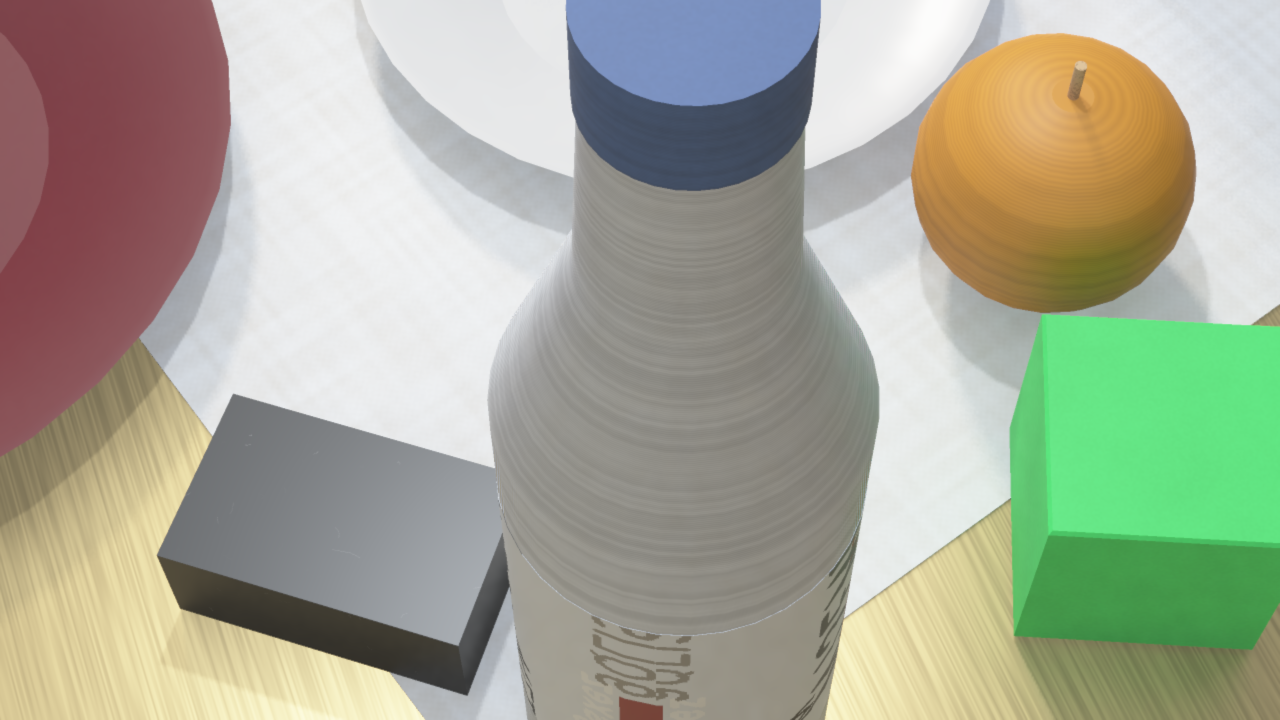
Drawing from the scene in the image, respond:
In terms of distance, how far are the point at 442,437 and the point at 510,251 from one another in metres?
0.051

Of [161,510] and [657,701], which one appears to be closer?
[657,701]

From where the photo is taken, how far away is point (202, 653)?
1.553 ft

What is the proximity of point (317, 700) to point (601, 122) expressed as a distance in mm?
232

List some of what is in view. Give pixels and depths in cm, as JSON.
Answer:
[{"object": "bottle", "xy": [683, 385], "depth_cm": 30.7}]

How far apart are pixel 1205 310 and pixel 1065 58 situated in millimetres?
73

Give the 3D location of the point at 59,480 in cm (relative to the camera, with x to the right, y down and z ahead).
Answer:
(-12.7, 2.6, 49.4)

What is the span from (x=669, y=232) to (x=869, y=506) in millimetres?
219

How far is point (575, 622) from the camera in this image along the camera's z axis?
1.176ft

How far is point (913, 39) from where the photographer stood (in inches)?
21.12

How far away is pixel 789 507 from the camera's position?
1.074 ft

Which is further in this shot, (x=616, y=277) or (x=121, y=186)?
(x=121, y=186)

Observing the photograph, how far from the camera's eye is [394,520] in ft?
1.505

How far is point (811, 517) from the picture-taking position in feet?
1.088

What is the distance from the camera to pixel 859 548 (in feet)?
1.589

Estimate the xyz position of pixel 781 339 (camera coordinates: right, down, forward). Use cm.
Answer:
(1.9, -0.3, 30.9)

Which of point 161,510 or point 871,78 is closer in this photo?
point 161,510

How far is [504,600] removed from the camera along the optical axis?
0.478 metres
